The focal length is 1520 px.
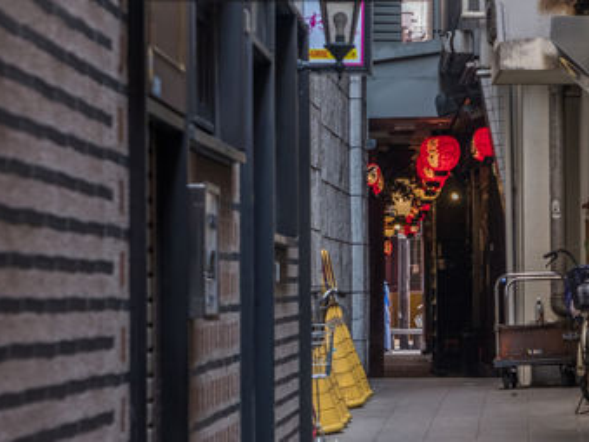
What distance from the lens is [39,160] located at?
3965 millimetres

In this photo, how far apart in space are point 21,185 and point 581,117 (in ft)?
60.6

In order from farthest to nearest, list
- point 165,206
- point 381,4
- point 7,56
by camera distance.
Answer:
point 381,4 → point 165,206 → point 7,56

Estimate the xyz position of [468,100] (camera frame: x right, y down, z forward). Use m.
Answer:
(2.85, -1.98, 24.96)

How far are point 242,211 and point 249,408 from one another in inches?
41.7

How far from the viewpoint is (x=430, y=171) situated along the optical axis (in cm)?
2386

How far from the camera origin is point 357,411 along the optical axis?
16.3 meters

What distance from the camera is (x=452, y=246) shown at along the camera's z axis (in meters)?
35.5

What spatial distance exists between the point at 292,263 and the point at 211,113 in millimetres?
3049

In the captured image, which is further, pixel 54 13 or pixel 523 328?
pixel 523 328

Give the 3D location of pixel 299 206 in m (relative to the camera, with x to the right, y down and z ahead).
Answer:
(0.04, -0.10, 10.39)

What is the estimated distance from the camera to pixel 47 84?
4077 mm

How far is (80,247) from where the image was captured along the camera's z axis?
439cm

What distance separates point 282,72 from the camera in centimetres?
945

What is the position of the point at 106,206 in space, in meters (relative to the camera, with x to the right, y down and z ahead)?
(-0.58, -0.05, 4.72)

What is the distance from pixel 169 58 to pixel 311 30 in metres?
5.05

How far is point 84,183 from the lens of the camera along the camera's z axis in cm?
444

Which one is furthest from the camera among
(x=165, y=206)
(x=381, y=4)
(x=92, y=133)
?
(x=381, y=4)

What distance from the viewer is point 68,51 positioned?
4323 mm

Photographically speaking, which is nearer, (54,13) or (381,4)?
(54,13)

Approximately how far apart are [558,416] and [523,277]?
4223 millimetres

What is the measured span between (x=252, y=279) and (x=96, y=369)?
3.35 m

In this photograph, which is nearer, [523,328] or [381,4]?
[523,328]
